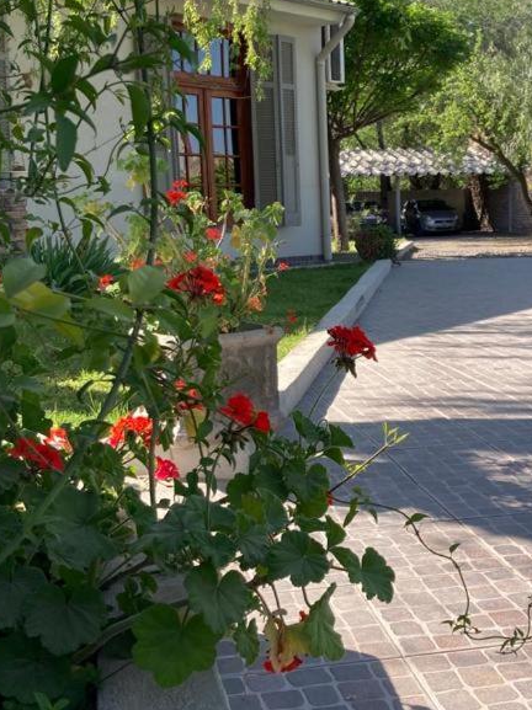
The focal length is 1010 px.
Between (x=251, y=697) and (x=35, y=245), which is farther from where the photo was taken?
(x=35, y=245)

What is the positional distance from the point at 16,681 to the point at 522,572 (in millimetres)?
2471

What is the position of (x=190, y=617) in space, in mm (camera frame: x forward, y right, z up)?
(1894, -137, -481)

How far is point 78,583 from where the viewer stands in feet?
6.40

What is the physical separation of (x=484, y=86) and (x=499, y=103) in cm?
74

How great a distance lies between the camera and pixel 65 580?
6.41ft

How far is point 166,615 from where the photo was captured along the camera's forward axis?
186cm

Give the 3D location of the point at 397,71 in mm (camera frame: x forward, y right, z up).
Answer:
(21774, 2862, 6193)

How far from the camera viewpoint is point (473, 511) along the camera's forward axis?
182 inches

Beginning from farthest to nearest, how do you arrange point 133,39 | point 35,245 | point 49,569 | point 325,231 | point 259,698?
point 325,231 > point 35,245 > point 259,698 > point 49,569 > point 133,39

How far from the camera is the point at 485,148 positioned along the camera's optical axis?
3365cm

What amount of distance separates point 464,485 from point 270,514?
10.4 feet

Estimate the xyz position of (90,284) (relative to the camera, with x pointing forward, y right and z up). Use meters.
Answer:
(1.99, -0.34, 0.14)

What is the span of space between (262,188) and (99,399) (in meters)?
9.87

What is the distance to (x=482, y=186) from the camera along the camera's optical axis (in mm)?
39904

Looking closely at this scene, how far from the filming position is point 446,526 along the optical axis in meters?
4.43

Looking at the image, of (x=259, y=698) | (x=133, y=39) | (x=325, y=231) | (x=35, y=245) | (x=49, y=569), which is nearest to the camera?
(x=133, y=39)

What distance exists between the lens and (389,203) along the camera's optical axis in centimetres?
3878

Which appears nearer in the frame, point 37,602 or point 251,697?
point 37,602

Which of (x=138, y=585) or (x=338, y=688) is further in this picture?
(x=338, y=688)

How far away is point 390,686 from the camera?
306 centimetres

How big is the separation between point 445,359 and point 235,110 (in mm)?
8016

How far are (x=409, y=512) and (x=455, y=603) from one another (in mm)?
965
